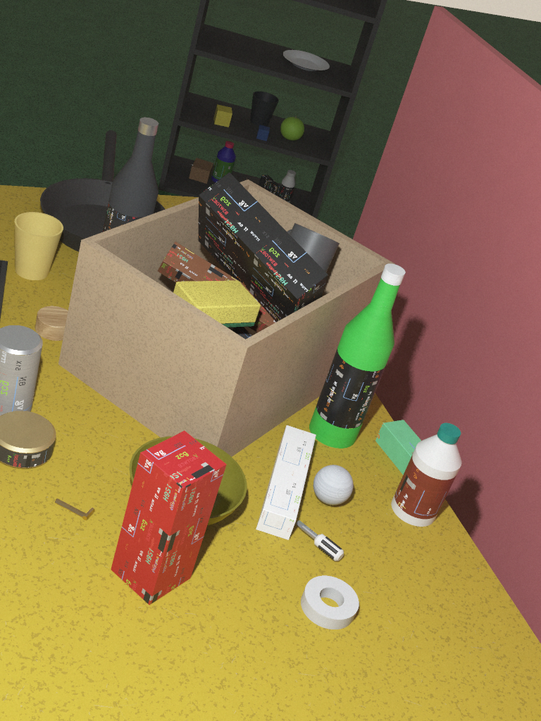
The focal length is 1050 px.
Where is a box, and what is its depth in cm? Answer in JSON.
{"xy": [167, 515], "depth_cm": 118.9}
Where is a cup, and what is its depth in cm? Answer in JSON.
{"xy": [35, 243], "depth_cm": 170.7}
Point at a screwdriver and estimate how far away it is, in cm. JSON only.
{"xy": [323, 543], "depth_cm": 140.5}
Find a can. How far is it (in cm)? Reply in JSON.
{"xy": [25, 439], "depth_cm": 138.9}
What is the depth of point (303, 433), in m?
1.55
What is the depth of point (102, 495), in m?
1.39
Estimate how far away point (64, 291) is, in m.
1.76
